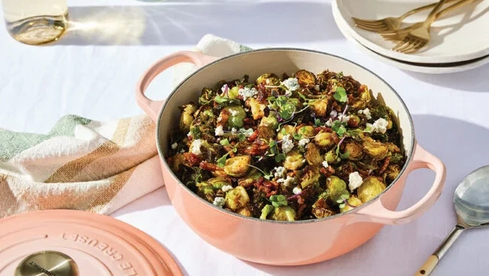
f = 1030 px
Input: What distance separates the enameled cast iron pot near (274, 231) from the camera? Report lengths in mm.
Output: 916 millimeters
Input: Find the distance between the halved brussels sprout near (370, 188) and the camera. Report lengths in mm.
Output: 973 millimeters
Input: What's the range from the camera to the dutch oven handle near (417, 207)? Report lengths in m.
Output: 0.910 meters
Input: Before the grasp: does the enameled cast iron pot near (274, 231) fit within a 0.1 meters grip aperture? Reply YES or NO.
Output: NO
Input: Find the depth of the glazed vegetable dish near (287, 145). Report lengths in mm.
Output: 996 millimeters
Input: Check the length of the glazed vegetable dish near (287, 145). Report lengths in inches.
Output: 8.9 inches
